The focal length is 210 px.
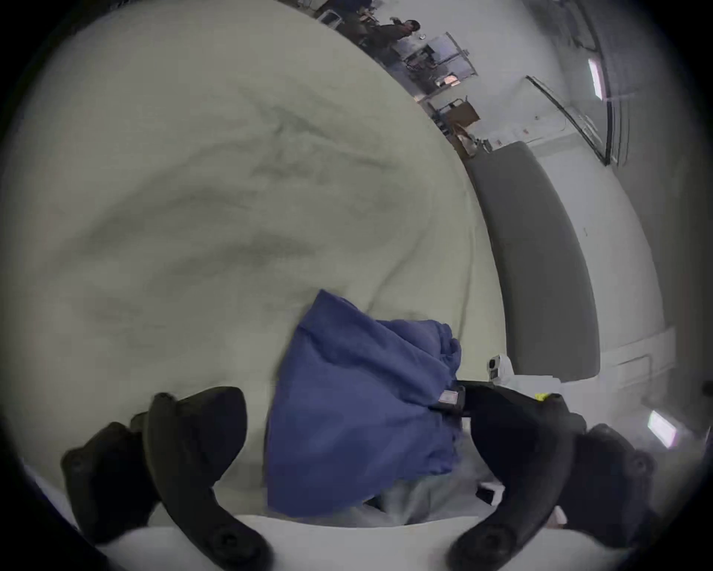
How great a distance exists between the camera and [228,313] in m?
0.12

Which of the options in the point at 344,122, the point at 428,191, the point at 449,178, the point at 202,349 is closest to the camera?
the point at 202,349

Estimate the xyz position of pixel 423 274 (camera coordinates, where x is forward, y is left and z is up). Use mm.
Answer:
(310, -100, 17)

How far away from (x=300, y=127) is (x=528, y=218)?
1.21 metres

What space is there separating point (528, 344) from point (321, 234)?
1.06 meters

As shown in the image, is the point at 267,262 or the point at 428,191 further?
the point at 428,191

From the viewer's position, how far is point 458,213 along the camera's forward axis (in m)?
0.57

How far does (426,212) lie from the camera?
14.97 inches

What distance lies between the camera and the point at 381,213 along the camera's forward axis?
265mm

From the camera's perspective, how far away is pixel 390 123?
1.303 feet

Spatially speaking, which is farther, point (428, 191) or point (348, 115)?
point (428, 191)

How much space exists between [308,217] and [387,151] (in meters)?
0.26

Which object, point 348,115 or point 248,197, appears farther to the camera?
point 348,115

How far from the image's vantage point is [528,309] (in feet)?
2.62

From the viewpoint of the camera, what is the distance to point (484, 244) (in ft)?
2.64

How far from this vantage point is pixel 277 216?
0.16 metres

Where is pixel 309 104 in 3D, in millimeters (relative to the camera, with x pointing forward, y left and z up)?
(218, 66, 252)

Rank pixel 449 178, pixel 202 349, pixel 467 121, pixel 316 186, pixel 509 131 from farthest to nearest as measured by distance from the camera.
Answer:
1. pixel 509 131
2. pixel 467 121
3. pixel 449 178
4. pixel 316 186
5. pixel 202 349

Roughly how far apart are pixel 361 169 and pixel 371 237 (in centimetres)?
10.3

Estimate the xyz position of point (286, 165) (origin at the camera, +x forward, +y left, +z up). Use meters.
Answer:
(0.173, 0.067, 0.115)

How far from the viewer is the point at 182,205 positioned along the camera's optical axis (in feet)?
0.34

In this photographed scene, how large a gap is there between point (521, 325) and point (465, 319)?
696mm

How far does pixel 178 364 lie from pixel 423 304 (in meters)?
0.28
